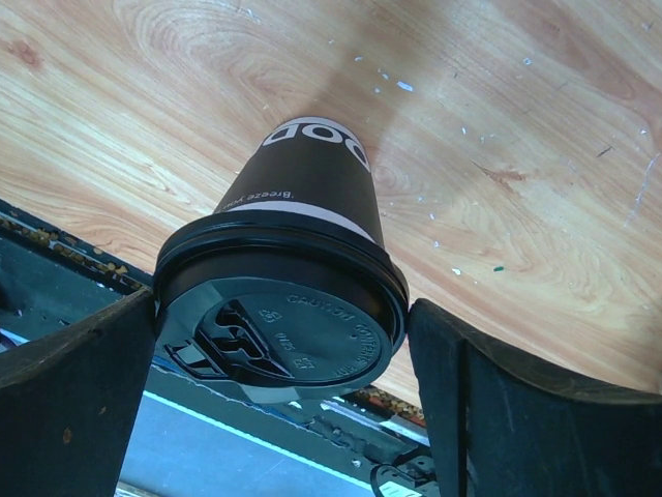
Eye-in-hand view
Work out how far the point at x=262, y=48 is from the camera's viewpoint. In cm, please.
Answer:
Its depth is about 21.1 cm.
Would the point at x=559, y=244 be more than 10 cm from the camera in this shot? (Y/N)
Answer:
Y
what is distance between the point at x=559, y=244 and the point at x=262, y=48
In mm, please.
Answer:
Roughly 200 mm in a straight line.
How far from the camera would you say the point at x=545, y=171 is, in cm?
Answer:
The point at x=545, y=171 sits about 24.0 cm away.
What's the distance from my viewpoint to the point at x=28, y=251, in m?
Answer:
0.319 m or so.
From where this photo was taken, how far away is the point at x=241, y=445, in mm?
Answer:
About 473 mm from the camera.
